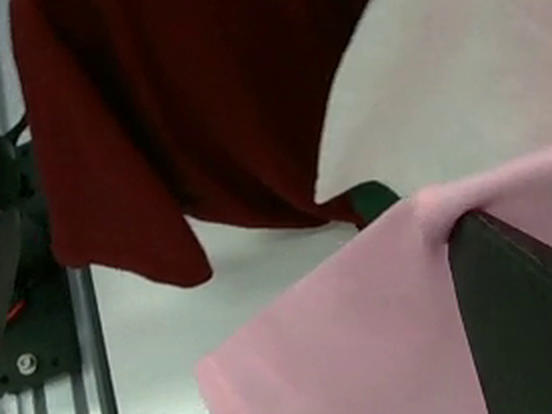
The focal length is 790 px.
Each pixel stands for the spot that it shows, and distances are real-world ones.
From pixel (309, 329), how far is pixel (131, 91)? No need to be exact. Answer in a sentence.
It comes to 7 inches.
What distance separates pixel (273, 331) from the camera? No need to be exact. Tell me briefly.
Roughly 8 inches.
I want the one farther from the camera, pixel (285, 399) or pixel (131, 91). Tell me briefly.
Pixel (131, 91).
